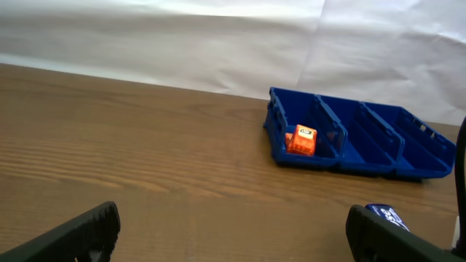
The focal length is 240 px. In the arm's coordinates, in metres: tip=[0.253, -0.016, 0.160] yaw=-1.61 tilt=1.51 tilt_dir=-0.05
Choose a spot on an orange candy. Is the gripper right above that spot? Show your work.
Orange candy: pixel (301, 145)
Where the gripper would land: below the picture
Gap right in the picture ≈ 0.125 m
Gap up in the picture ≈ 0.264 m
Picture right, in the arm's axes = (cos(yaw), sin(yaw)) = (cos(-1.61), sin(-1.61)) = (-0.039, -0.999)
Picture up, in the arm's axes = (-sin(yaw), cos(yaw)) = (0.999, -0.039)
Move = gap right · picture right + gap up · picture up = 0.125 · (-0.039, -0.999) + 0.264 · (0.999, -0.039) = (0.259, -0.135) m
Target = tip + move = (0.253, -0.016) + (0.259, -0.135) = (0.512, -0.151) m
Distance to move = √(0.259² + (-0.135)²) = 0.292 m
Lined up (within 0.02 m)? 0.292 ≥ 0.02, so no
